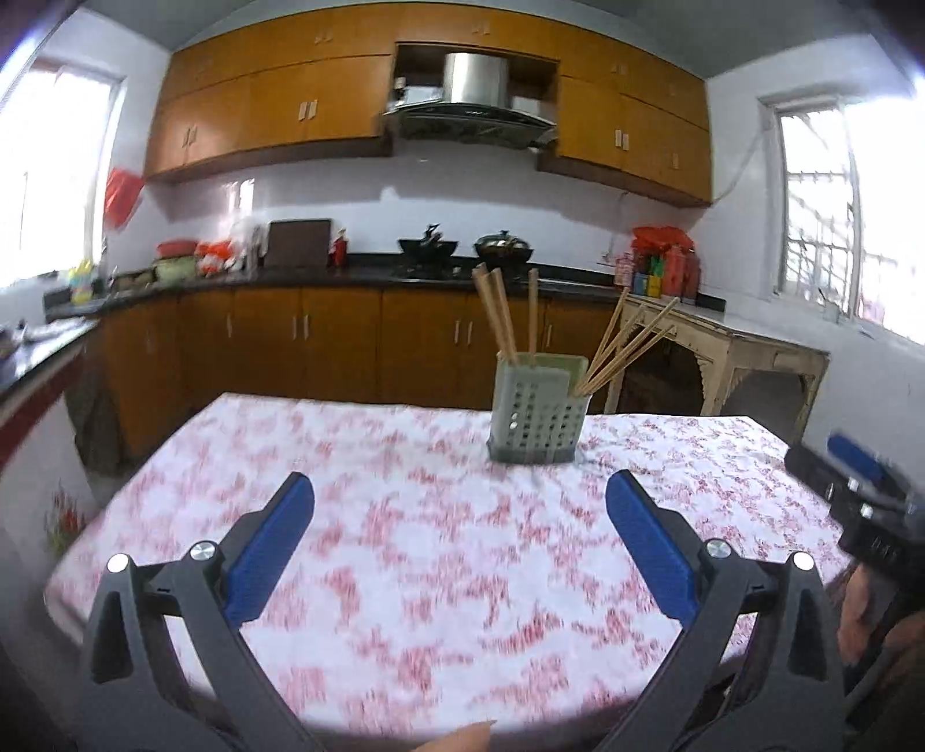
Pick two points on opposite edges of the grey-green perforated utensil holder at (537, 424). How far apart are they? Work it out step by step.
Physical size ≈ 15.4 cm
Edge pixels: (535, 464), (544, 354)
Apparent size = sqrt((544 - 535)^2 + (464 - 354)^2) = 110 px
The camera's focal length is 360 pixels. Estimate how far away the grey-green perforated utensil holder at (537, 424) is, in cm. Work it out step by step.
Distance from the camera = focal length * physical size / apparent size = 360 * 15.4 / 110 = 50.4 cm
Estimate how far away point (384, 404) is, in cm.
169.2
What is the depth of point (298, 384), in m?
1.606
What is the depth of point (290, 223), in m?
1.796
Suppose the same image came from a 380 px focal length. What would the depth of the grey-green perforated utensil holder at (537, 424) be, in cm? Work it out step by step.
Distance from the camera = focal length * physical size / apparent size = 380 * 15.4 / 110 = 53.2 cm
